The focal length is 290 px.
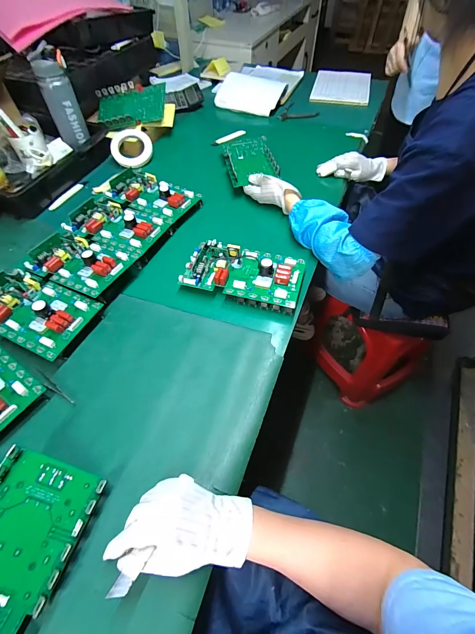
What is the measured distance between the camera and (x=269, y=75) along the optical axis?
3.911 ft

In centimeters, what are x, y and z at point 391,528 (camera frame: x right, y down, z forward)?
(46.6, 64.1, 89.3)

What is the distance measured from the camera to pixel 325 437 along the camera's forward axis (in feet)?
3.549

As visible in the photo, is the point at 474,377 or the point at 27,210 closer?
the point at 27,210

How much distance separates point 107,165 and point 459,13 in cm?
80.2

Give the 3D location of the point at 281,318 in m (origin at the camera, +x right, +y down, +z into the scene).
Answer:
(0.081, 0.002, 0.544)

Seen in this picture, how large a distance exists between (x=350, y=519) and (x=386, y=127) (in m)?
1.344

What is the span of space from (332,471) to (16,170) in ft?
4.424

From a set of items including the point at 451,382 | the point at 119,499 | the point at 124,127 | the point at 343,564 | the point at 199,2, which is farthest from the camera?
the point at 199,2

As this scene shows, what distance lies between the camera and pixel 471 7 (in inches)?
15.07

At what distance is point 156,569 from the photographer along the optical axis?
31.7 cm

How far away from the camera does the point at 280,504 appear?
498 mm

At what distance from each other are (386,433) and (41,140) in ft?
4.771

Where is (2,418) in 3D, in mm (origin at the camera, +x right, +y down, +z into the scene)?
(-329, 142, 414)

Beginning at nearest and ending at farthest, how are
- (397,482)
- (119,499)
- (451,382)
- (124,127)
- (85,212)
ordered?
(119,499)
(85,212)
(124,127)
(397,482)
(451,382)

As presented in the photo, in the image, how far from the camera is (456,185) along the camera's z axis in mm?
459

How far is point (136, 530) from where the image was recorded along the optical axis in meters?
0.327

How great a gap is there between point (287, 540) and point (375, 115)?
1204mm

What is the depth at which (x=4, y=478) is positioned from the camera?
35.3 cm

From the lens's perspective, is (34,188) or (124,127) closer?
(34,188)

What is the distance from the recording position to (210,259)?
1.926 feet

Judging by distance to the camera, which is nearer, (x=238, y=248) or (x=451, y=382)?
(x=238, y=248)

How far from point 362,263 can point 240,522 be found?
1.515 ft
